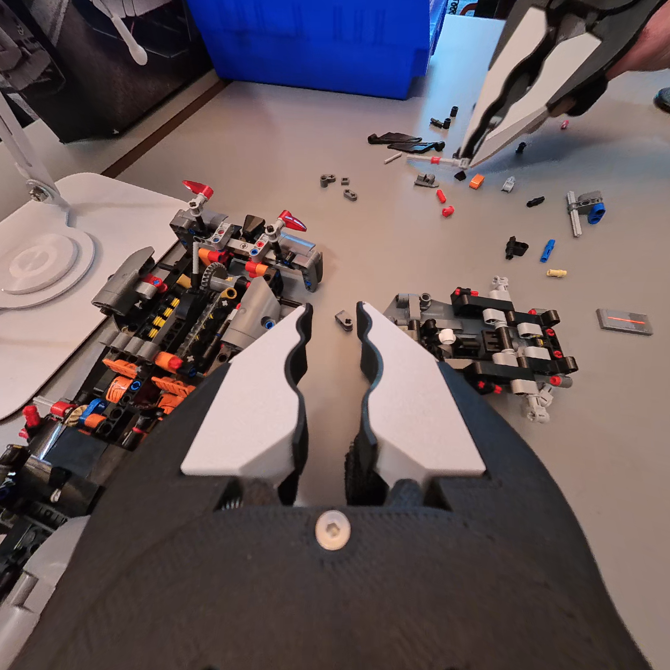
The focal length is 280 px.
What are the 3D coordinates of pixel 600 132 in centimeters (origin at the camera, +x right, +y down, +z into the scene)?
(29.5, -22.5, 31.2)

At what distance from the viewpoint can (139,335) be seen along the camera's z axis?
0.17 m

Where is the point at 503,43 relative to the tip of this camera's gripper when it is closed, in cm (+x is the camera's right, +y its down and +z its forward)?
(13.9, -22.4, 7.9)

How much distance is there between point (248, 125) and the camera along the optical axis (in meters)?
0.34

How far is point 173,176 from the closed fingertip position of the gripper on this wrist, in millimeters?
268

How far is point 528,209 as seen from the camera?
0.854ft

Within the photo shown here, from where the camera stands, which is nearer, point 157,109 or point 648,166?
point 648,166

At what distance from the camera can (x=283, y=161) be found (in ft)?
0.99

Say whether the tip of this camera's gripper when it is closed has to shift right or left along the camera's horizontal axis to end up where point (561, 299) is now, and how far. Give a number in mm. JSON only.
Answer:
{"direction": "right", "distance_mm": 173}

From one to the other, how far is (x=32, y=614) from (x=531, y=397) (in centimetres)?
23.5

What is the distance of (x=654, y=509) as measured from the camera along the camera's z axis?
0.15 meters

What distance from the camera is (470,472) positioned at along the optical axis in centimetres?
6.2

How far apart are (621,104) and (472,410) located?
50.0 centimetres

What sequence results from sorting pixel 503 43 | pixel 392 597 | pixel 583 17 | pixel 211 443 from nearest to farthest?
pixel 392 597 < pixel 211 443 < pixel 583 17 < pixel 503 43

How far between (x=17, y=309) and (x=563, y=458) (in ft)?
1.29

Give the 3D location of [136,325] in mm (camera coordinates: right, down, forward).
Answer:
(-129, -6, 182)

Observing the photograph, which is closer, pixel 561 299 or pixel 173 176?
pixel 561 299

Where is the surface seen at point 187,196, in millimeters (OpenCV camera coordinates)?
(-146, -138, 280)

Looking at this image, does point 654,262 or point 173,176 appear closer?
point 654,262

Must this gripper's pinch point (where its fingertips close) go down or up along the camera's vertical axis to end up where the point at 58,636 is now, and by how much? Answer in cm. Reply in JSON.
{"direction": "down", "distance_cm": 6.0}

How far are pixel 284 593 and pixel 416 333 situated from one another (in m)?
0.16

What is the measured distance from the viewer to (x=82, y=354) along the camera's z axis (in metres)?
0.20

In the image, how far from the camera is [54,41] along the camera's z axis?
0.26m

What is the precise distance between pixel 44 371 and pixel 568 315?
0.38 m

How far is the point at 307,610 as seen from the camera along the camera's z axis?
41mm

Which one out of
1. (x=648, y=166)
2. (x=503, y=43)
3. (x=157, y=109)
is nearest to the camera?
(x=503, y=43)

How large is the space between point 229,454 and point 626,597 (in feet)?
0.68
